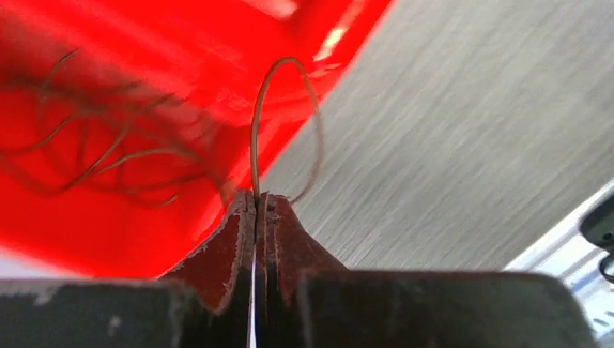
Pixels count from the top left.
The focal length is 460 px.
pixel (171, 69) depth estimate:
0.149 m
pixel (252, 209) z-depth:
0.123 m
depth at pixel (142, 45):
0.144 m
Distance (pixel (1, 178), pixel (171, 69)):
0.121 m
